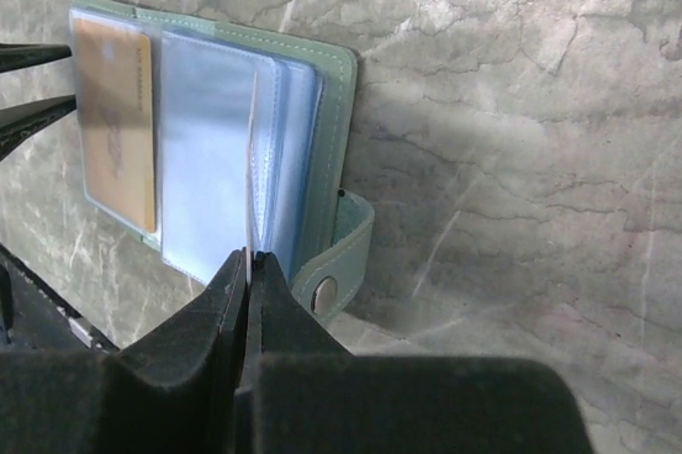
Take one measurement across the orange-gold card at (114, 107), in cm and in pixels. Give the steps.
Physical span ≈ 8.5 cm
Opposite edges: (111, 25), (118, 215)
Span in pixels = sqrt((118 - 111)^2 + (215 - 25)^2) = 190 px
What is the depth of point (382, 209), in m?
0.156
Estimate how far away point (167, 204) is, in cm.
21.8
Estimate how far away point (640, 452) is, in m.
0.122
